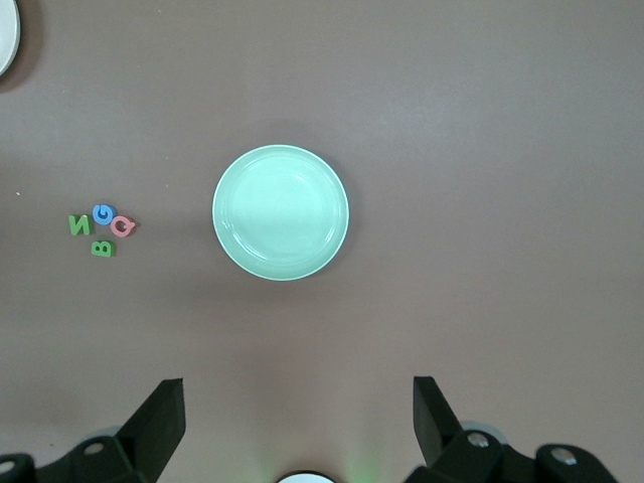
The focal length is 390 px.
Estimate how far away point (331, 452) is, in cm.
66.8
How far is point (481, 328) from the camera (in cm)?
61.1
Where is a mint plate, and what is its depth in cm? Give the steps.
Pixel: (281, 213)
Edge pixels: (212, 213), (349, 213)
Size in pixels = 349 - 212 = 137 px
Real size ≈ 20.0 cm
Distance = focal length * real size / size in pixels = 390 * 20.0 / 137 = 56.9 cm
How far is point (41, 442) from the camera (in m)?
0.690
